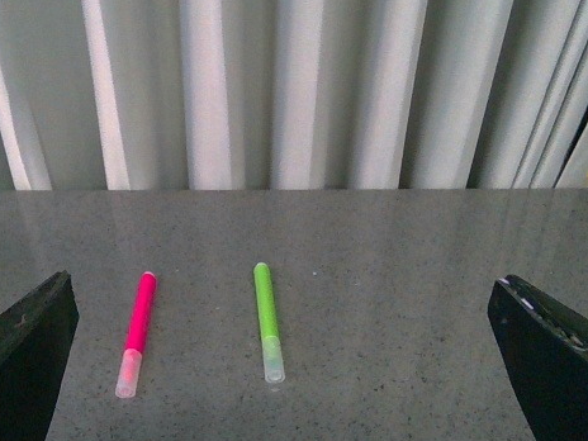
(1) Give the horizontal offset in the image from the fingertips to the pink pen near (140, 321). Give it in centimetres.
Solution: Left by 9.1 centimetres.
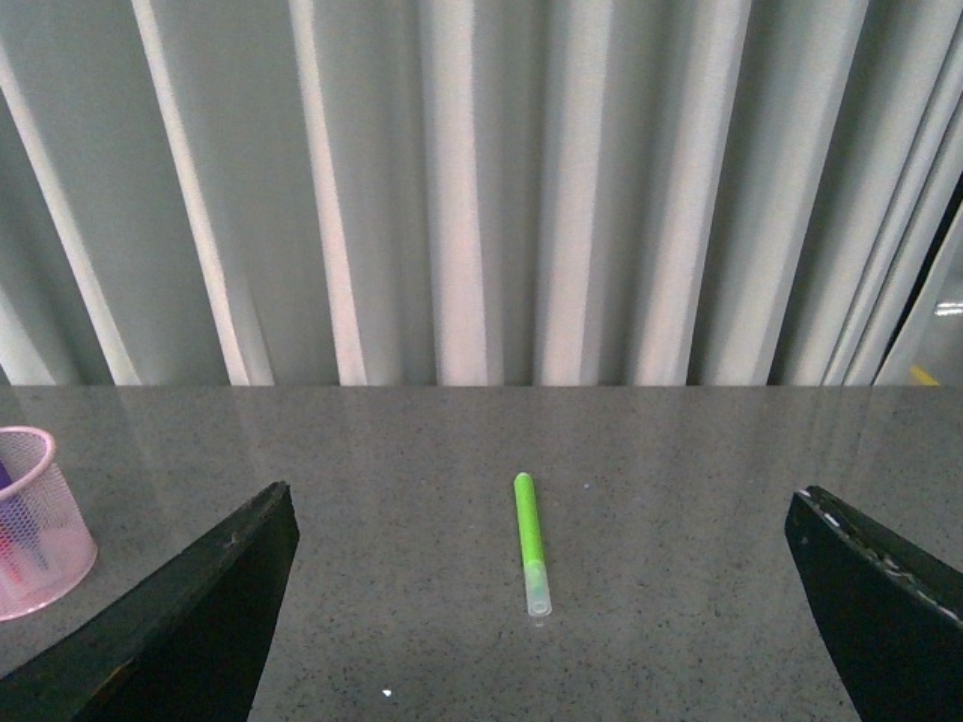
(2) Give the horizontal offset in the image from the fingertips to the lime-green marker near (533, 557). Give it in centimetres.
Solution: Right by 2.8 centimetres.
